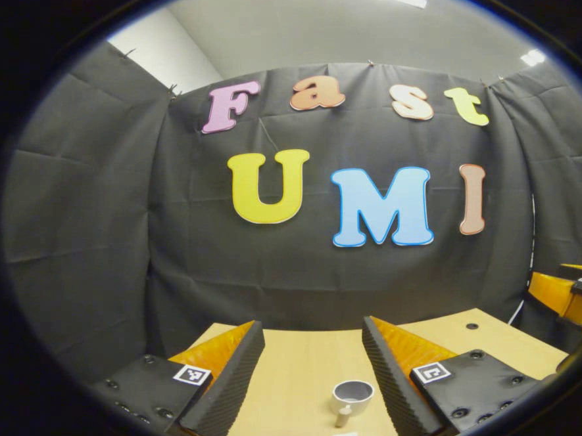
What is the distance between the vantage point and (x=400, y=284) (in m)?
0.733

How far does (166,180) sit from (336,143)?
0.808 meters

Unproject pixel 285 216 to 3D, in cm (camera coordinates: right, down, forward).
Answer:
(-2.1, -0.7, 81.8)

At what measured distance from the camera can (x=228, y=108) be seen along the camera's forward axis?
2.917 feet

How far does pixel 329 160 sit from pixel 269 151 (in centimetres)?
25.6

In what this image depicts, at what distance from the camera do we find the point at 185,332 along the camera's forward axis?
32.31 inches

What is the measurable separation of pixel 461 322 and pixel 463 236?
43.7 cm

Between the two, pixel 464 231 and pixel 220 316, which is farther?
pixel 220 316

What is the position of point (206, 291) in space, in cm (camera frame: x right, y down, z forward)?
(-38.6, 36.5, 83.2)

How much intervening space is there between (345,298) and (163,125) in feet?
4.470

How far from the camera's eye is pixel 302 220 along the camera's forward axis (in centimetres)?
80.8

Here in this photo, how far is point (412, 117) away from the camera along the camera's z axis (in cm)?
71.6

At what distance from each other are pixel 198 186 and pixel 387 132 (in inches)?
33.77

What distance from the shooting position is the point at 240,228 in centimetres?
83.7

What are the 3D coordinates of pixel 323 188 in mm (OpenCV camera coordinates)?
(124, -133, 804)

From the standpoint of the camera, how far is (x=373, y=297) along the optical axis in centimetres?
74.7

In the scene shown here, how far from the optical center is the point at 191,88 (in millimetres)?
1048

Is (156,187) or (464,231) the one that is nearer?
(464,231)

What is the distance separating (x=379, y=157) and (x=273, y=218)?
502 mm

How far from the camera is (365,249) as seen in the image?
0.763 meters
